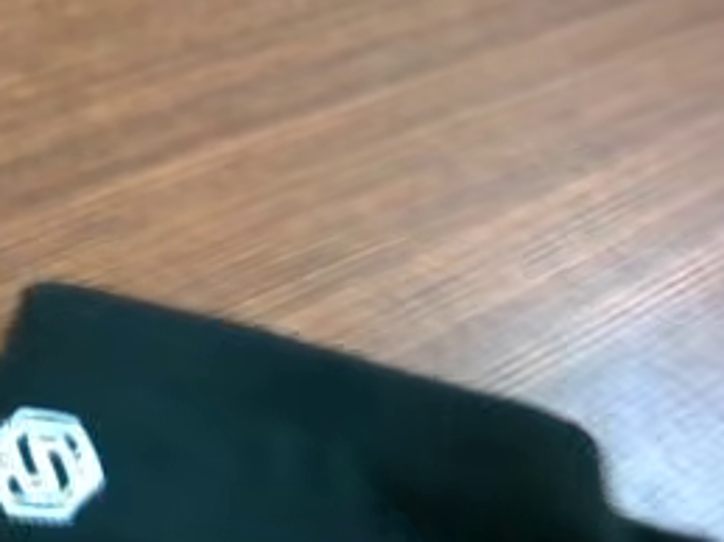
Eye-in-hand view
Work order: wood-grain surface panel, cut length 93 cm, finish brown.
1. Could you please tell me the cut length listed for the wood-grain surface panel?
93 cm
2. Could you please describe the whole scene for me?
A dark, nearly black object with rounded corners fills the lower part of the view, with a white hexagonal logo near the left edge. Behind it is a brown surface with a streaky wood grain, and a pale bluish sheen shows at the lower right. The picture is somewhat blurry.
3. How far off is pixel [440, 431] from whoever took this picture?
17.2 cm
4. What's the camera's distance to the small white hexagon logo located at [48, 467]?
14.8 cm
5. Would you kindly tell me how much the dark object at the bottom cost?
The photo can't show its price.
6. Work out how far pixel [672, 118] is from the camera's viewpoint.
25.2 cm
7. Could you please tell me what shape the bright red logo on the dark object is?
The logo is actually white rather than red, and it is roughly hexagonal.
